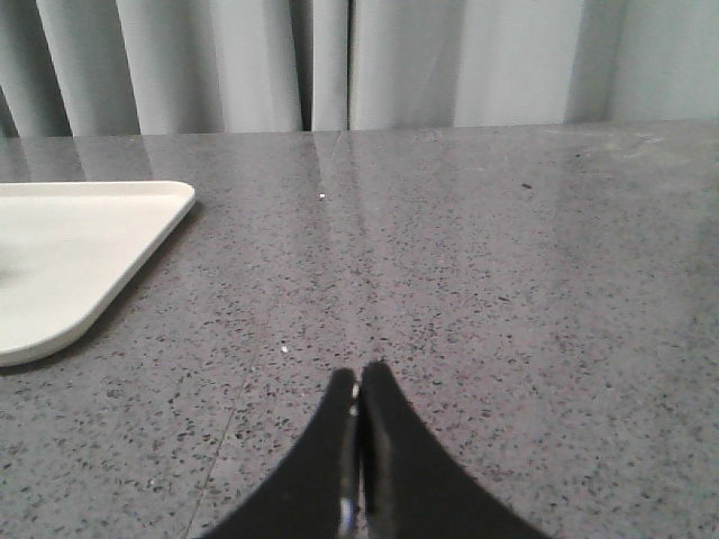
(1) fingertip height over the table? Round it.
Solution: The tips are 0.08 m up.
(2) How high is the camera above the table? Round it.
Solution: It's 0.16 m up.
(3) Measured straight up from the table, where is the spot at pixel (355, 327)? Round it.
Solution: It's 0.00 m up.
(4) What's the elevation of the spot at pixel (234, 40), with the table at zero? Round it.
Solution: Its height is 0.10 m.
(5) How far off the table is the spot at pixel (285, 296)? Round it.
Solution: It's 0.00 m up.
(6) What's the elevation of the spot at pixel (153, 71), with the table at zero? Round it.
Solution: It's 0.07 m up.
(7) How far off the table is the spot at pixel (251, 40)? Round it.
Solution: Its height is 0.10 m.
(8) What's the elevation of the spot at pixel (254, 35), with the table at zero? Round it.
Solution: It's 0.10 m up.
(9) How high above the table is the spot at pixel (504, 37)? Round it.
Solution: Its height is 0.09 m.
